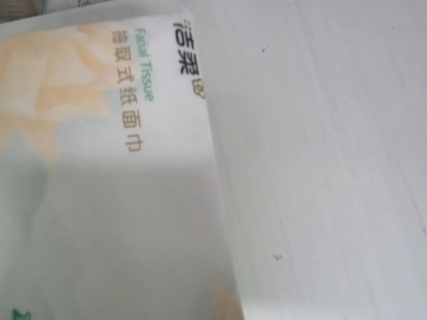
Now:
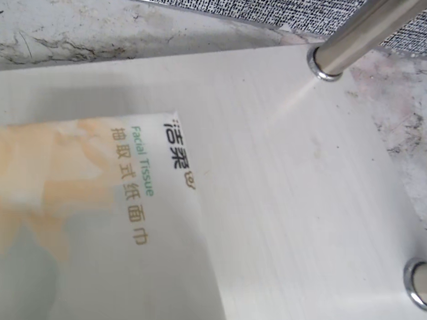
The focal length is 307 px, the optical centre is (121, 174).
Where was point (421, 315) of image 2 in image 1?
out of view
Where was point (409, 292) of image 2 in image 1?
out of view
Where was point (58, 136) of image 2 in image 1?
moved
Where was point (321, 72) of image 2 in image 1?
out of view
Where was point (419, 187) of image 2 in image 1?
out of view
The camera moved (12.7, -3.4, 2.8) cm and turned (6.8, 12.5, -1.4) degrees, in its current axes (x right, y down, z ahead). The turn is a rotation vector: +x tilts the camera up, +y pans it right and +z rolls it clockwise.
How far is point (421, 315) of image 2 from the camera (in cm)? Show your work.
Same point in image 1: out of view, so can't triangulate
Depth by eye ≈ 18.8 cm
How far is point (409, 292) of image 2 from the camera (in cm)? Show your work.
Same point in image 1: out of view, so can't triangulate
Depth by eye ≈ 19.0 cm
